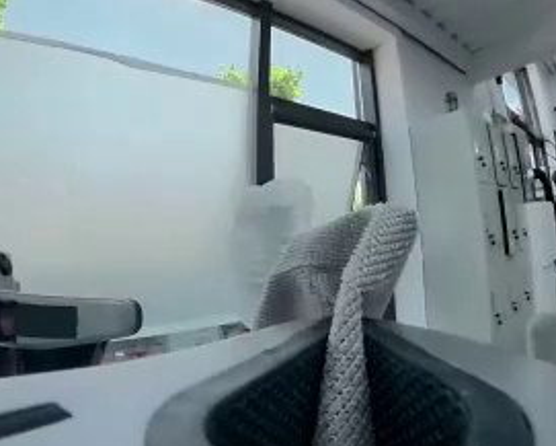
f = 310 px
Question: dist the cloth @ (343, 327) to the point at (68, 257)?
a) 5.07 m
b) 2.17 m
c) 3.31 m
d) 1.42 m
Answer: d

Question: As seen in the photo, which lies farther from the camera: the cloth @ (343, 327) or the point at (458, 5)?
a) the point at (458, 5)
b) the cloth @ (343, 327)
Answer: a

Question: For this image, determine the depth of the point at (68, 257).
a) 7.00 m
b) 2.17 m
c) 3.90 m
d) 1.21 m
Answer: d

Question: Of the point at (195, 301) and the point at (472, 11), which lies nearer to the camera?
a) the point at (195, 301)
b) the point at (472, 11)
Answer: a

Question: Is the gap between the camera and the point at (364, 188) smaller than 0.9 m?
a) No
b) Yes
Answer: a

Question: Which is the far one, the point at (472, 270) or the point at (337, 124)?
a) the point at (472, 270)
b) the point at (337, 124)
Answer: b

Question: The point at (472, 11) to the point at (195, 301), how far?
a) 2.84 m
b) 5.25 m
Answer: a

